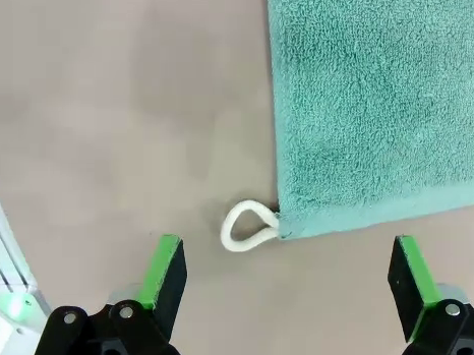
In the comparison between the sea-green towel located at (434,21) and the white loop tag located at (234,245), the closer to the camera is the sea-green towel.
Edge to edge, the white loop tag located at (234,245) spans 3cm.
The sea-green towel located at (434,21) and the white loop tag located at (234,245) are 15cm apart.
